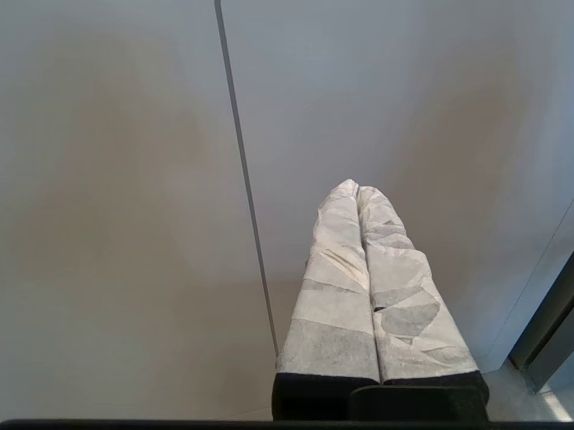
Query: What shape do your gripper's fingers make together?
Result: Together they form a tapered wedge that is wide at the base and narrows to a blunt tip.
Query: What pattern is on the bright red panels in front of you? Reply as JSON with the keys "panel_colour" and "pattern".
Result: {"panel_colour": "pale grey, not bright red", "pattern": "none, they look plain"}
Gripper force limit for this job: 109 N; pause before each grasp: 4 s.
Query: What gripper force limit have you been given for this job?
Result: The gripper force limit for this job is 109 N.
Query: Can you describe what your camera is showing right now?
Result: I'm facing a broad, smooth, pale grey surface made of panels, with a dark seam running down between two of them. My gripper fingers, wrapped in whitish tape, reach up from the bottom of the view. At the lower right there's a bit of floor with a bright patch of light and a dark edge beside it.
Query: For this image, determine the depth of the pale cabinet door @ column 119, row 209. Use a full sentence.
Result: The distance between the camera and the pale cabinet door @ column 119, row 209 comes out to 0.410 m.
